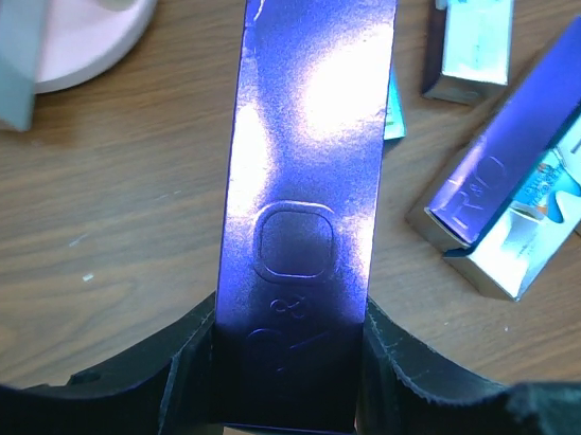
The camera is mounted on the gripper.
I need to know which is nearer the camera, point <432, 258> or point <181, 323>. point <181, 323>
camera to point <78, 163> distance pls 12.0 in
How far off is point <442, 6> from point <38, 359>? 15.0 in
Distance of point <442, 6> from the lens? 11.8 in
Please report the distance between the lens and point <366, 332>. 3.9 in
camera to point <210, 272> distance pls 11.8 in
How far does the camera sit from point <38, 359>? 11.3 in
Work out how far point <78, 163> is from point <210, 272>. 4.8 in
